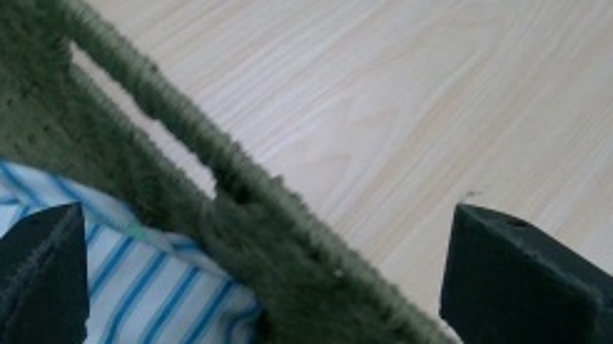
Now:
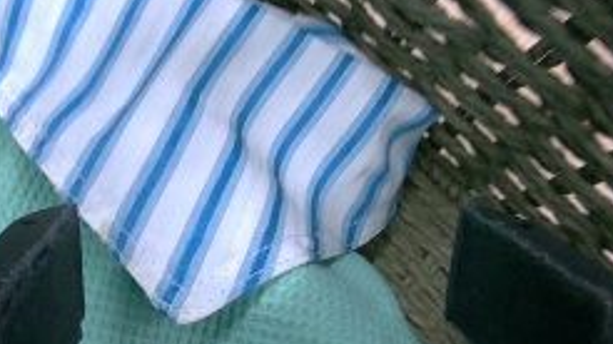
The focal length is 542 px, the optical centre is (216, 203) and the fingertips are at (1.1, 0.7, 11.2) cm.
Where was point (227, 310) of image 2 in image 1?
out of view
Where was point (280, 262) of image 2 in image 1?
out of view
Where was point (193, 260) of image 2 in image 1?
out of view
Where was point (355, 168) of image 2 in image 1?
out of view
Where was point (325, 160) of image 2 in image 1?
[180, 343]
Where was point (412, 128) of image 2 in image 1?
[246, 316]
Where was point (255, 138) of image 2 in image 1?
[126, 332]
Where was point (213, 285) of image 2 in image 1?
out of view
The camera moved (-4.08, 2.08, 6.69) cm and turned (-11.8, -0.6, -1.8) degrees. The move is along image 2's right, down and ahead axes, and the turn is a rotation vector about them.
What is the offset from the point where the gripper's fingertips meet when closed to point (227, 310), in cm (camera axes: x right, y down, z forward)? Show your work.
Match in image 1: out of view, so can't triangulate
Depth ≈ 12.5 cm
Right of the camera = (x − centre x) × depth / focal length = (227 − 216) × 12.5 / 542 = 0.3 cm
Down from the camera = (y − centre y) × depth / focal length = (310 − 203) × 12.5 / 542 = 2.5 cm
From the fingertips = (right, down, depth) − fingertips = (0.3, 2.5, 12.5) − (1.1, 0.7, 11.2) = (-0.8, 1.8, 1.3) cm
If I closed now, would that point be between the fingertips? no
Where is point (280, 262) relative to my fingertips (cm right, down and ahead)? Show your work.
Match in image 1: out of view, so can't triangulate
Depth ≈ 12.5 cm
Right of the camera = (x − centre x) × depth / focal length = (280 − 216) × 12.5 / 542 = 1.5 cm
Down from the camera = (y − centre y) × depth / focal length = (262 − 203) × 12.5 / 542 = 1.4 cm
From the fingertips = (right, down, depth) − fingertips = (1.5, 1.4, 12.5) − (1.1, 0.7, 11.2) = (0.4, 0.7, 1.3) cm
If I closed now, would that point be between the fingertips? maybe
